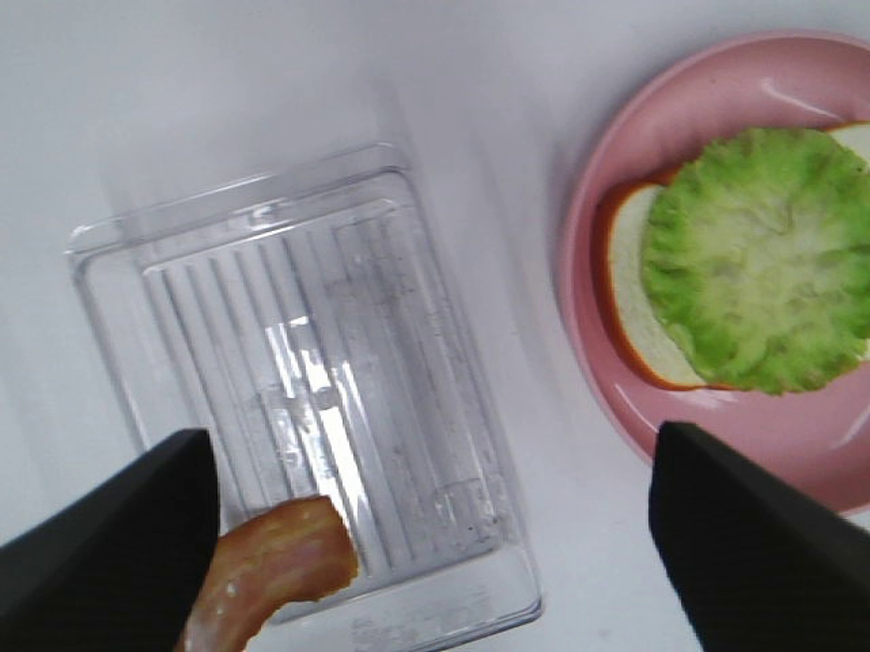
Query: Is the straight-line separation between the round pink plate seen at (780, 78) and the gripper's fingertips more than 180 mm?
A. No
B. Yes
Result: B.
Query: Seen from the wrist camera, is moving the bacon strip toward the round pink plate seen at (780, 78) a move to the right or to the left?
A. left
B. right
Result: B.
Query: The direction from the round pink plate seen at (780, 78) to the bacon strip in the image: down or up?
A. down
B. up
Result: A.
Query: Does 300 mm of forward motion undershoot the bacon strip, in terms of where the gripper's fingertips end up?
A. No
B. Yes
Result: A.
